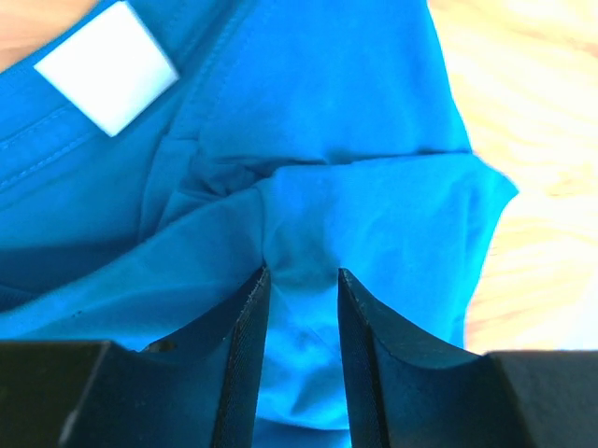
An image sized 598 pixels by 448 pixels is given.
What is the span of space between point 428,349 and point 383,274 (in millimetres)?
118

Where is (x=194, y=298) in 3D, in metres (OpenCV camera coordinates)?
(-0.043, 0.028, 0.143)

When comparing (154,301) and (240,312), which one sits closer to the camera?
(240,312)

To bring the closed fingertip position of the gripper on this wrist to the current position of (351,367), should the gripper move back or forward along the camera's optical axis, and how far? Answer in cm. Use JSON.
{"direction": "back", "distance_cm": 4.8}

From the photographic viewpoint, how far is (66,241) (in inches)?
4.87

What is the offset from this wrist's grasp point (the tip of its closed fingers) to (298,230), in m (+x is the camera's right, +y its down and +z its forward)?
(-0.002, -0.019, 0.001)

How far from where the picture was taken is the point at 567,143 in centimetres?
24.3

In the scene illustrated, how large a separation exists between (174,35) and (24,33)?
0.125ft

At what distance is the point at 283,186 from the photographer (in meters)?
0.14

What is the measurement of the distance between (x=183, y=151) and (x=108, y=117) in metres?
0.02

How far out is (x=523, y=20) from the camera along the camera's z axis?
0.566 feet

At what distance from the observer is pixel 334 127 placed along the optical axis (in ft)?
0.47

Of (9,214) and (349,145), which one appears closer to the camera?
(9,214)

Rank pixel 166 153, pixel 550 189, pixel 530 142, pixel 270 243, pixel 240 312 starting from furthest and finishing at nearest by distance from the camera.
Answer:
pixel 550 189 > pixel 530 142 > pixel 270 243 > pixel 166 153 > pixel 240 312

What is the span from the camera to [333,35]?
128 mm

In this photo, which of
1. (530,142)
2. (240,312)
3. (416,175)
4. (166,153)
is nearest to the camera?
(240,312)

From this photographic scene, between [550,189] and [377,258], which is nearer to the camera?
[377,258]

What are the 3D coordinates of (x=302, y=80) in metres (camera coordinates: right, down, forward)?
(-0.001, -0.053, 0.131)

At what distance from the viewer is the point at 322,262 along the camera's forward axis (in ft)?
0.53

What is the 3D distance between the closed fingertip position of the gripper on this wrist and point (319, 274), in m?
0.01

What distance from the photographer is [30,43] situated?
87mm

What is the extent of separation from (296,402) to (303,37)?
0.16 metres

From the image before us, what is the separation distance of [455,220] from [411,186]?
0.04 meters

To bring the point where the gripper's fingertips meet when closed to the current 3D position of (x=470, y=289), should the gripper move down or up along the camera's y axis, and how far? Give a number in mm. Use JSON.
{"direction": "down", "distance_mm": 20}

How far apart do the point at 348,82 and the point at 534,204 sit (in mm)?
190

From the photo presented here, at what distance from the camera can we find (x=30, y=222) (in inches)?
4.61

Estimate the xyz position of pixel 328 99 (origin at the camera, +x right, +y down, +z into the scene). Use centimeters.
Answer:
(0.9, -4.8, 13.8)
